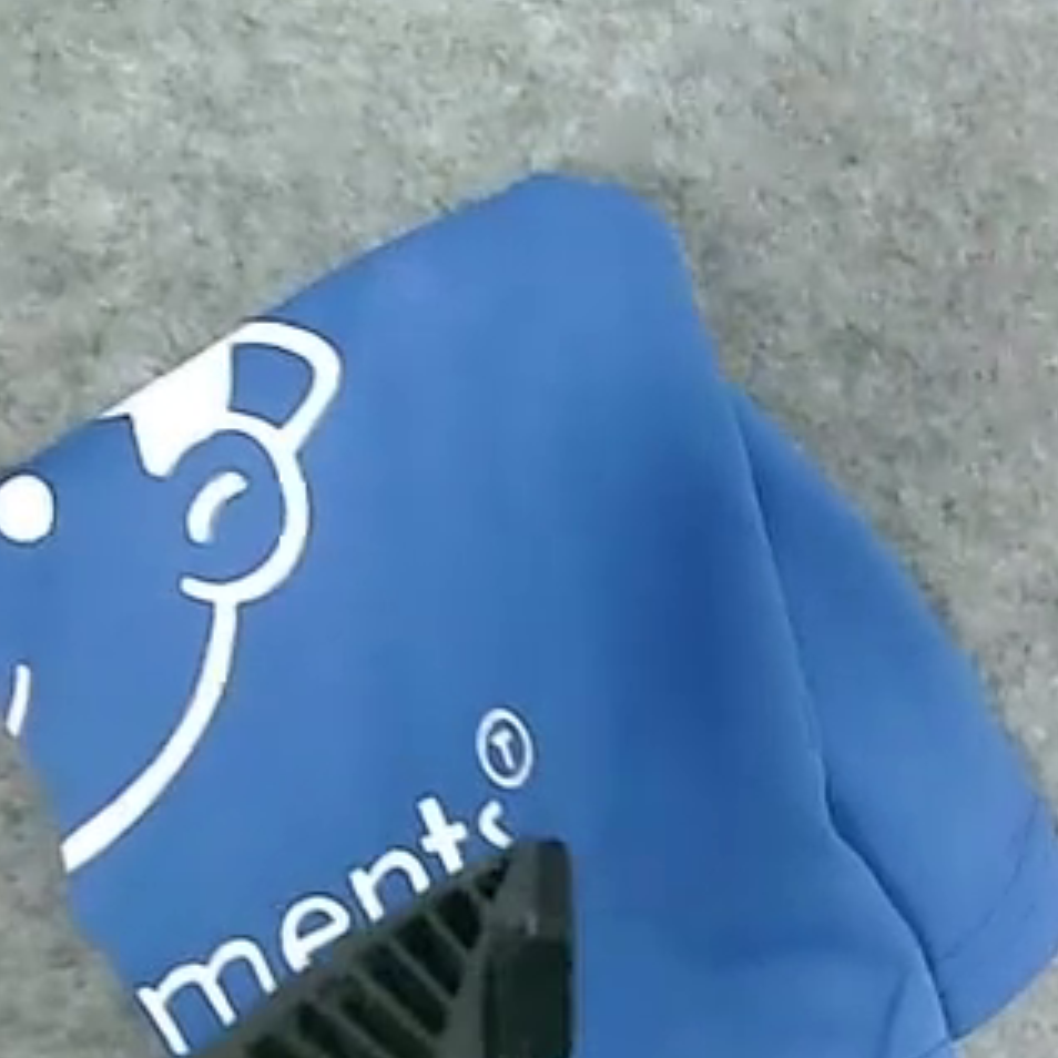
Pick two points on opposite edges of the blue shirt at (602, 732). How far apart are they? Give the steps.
Actual size ~ 14.3 cm
Edges: (137, 999), (894, 566)
Size in the image = sqrt((894 - 137)**2 + (999 - 566)**2) = 872 px
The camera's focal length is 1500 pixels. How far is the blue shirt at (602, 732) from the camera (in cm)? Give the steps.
Distance from the camera = focal length * actual size / size in the image = 1500 * 14.3 / 872 = 24.6 cm
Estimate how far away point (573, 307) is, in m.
0.232
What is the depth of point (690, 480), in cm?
23.3
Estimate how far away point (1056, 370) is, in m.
0.310
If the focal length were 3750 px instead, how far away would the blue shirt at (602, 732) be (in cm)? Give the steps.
Distance from the camera = focal length * actual size / size in the image = 3750 * 14.3 / 872 = 61.5 cm
